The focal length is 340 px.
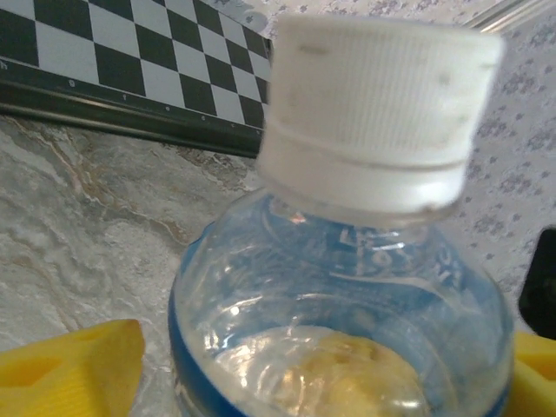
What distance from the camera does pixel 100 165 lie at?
0.288 meters

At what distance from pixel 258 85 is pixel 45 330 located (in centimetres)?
34.1

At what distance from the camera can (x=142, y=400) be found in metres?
0.252

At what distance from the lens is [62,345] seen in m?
0.074

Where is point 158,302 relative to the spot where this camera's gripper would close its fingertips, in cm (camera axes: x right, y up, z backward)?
(-10.6, -4.4, -19.4)

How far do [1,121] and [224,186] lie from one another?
0.667 feet

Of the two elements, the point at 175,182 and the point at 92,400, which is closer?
the point at 92,400

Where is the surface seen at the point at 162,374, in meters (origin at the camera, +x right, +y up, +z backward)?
(-0.095, -0.132, -0.269)

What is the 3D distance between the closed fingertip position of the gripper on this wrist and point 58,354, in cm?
5.3

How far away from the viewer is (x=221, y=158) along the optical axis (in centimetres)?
40.0

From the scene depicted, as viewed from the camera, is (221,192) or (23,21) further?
(221,192)

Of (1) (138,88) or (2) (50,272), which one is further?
(1) (138,88)

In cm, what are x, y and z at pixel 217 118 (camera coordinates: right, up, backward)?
(-6.7, 9.4, -35.6)

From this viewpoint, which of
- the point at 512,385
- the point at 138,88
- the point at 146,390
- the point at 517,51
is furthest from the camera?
the point at 517,51

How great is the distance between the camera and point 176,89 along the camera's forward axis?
12.87 inches

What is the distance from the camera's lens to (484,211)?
2.119 feet

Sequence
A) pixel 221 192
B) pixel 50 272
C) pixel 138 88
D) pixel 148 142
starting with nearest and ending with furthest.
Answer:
pixel 50 272
pixel 138 88
pixel 148 142
pixel 221 192

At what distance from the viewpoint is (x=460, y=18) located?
63.3 centimetres

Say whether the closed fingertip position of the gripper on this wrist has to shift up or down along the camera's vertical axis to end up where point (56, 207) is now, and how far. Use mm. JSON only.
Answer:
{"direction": "up", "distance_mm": 36}

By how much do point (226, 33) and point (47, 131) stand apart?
24.7 centimetres

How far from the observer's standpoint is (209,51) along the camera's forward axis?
1.255 feet

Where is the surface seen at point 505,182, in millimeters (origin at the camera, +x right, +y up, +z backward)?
(413, 50, -626)

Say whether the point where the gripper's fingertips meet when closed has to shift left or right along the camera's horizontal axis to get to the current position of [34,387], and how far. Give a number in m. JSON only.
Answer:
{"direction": "left", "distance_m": 0.045}

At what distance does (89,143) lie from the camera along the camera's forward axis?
0.943 ft

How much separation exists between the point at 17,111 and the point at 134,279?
152 mm

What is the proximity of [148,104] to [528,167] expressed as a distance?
0.637 metres

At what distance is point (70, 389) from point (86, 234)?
228 millimetres
